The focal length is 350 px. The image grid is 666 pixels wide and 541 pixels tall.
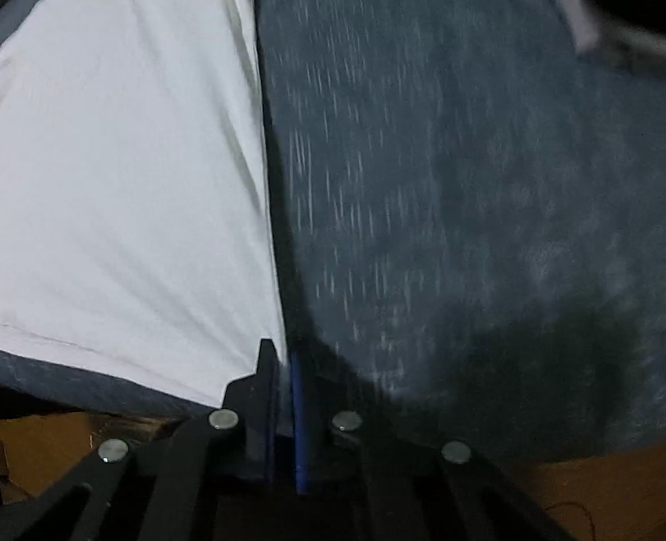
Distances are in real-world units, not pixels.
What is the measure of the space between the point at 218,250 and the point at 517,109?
142 millimetres

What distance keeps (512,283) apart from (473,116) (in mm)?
71

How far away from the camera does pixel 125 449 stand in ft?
0.203

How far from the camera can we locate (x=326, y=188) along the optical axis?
0.138 meters

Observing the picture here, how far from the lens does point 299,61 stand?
16.4 centimetres

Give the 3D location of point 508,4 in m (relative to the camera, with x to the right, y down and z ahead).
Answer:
(0.109, -0.149, 0.143)

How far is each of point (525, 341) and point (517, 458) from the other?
0.040 meters

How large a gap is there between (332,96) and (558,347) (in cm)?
14.0

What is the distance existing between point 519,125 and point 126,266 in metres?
0.185

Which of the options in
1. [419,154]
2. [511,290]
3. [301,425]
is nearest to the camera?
[301,425]

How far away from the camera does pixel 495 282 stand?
11.2 centimetres

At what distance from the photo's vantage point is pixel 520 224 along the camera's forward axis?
11.5 centimetres

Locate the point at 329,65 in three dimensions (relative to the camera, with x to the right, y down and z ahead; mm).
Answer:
(1, -103, 158)

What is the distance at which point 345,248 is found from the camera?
0.129 metres

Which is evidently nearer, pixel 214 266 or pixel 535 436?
pixel 535 436

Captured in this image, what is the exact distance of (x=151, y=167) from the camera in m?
0.155

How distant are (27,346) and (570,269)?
257 mm

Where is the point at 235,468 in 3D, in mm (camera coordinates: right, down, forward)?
(-20, 44, 67)

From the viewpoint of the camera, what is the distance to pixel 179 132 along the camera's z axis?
6.20 inches

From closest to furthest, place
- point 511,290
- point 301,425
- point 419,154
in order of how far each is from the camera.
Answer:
point 301,425, point 511,290, point 419,154

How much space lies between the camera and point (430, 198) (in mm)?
126

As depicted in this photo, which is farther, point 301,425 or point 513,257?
point 513,257
